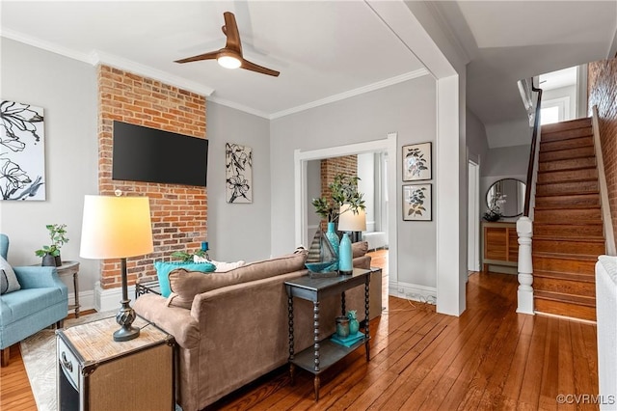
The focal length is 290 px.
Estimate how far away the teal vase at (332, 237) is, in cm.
242.2
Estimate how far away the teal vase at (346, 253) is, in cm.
223.2
